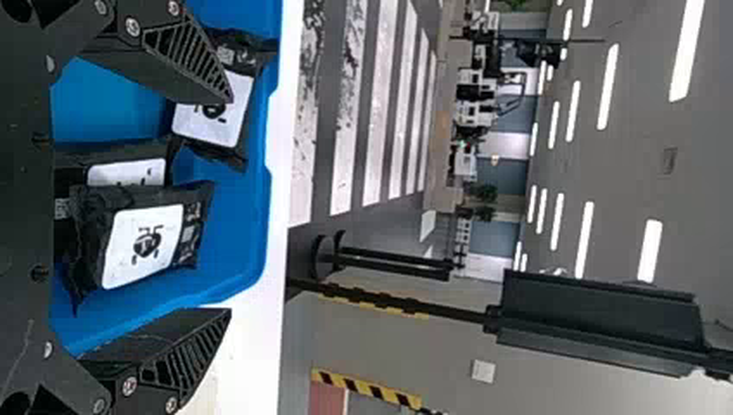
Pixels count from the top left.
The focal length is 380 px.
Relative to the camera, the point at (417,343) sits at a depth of 2.43 metres.
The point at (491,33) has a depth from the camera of 7.88 metres.
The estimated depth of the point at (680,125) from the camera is 3.46 metres.
